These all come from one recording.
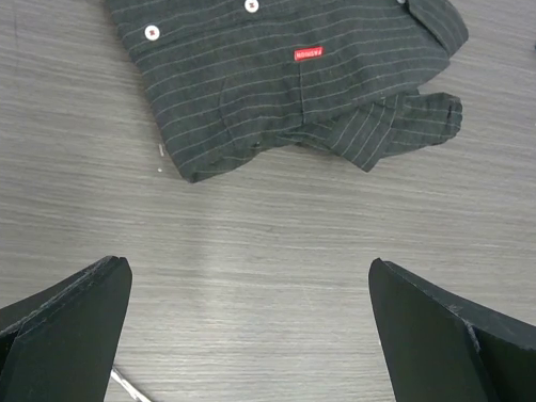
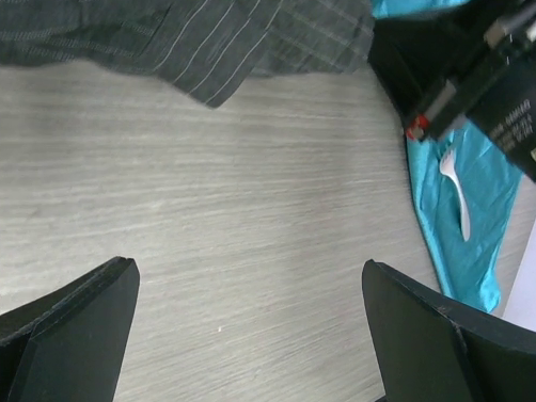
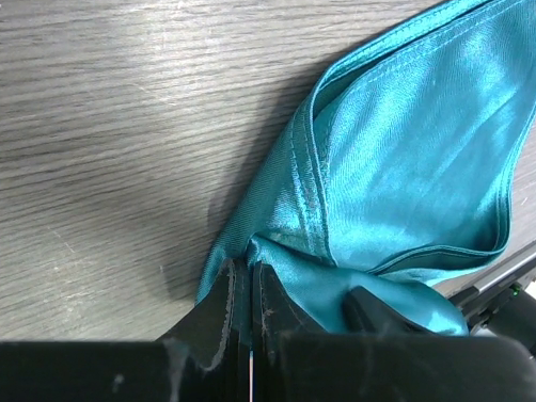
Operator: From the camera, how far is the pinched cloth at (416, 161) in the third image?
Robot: I'd say 20.1 cm.
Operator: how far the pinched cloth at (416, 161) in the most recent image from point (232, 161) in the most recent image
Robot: They're about 10.8 cm apart.
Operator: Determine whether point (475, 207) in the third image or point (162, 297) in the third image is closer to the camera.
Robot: Closer: point (162, 297) in the third image
